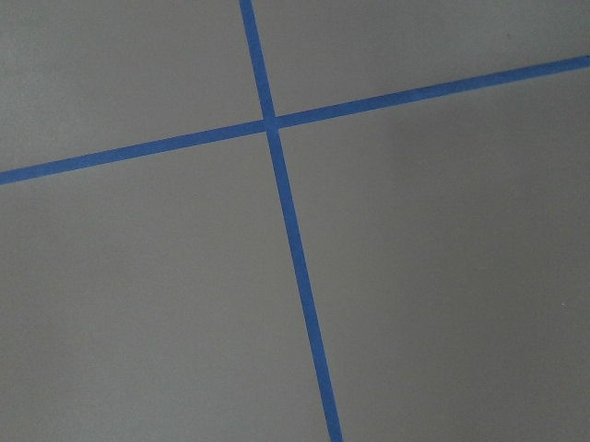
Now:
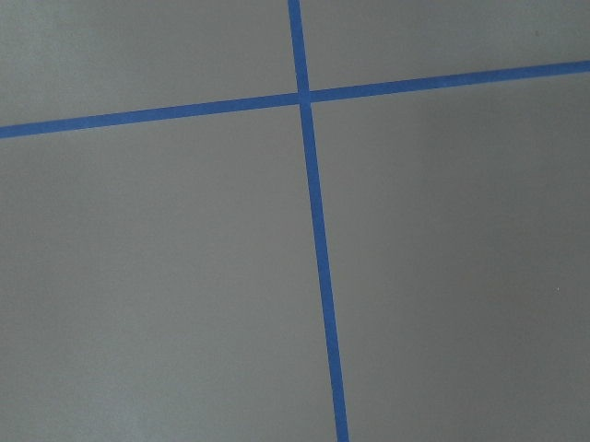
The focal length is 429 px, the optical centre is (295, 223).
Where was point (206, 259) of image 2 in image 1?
[180, 305]
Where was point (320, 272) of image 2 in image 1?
[304, 308]
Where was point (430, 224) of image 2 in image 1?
[418, 246]
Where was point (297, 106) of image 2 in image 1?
[264, 133]
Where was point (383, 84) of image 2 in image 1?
[353, 102]
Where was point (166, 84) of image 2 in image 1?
[123, 122]
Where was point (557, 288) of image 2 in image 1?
[561, 303]
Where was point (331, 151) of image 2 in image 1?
[304, 178]
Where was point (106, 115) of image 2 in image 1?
[62, 161]
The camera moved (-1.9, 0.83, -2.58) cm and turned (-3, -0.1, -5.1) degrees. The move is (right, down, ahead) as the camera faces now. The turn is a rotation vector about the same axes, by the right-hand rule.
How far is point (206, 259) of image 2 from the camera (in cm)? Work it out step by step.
Same point in image 1: (180, 305)
Lens distortion: small
Corrected for the turn = (180, 305) rotated by (3, 0.1, 5.1) degrees = (176, 272)
Parallax in x = 176 - 206 = -30 px
Pixels from centre = 176 - 295 = -119 px
Depth = (focal length * move right - pixels from centre * move ahead) / parallax = (429 * (-1.9) - (-119) * (-2.58)) / (-30) = (-815.1 - 307.02) / (-30) = -1122.12 / (-30) = 37.4 cm
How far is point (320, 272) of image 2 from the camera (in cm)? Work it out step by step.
Same point in image 1: (304, 308)
Lens distortion: small
Corrected for the turn = (304, 308) rotated by (3, 0.1, 5.1) degrees = (298, 285)
Parallax in x = 298 - 320 = -22 px
Pixels from centre = 298 - 295 = 3 px
Depth = (focal length * move right - pixels from centre * move ahead) / parallax = (429 * (-1.9) - 3 * (-2.58)) / (-22) = (-815.1 - (-7.74)) / (-22) = -807.36 / (-22) = 36.7 cm
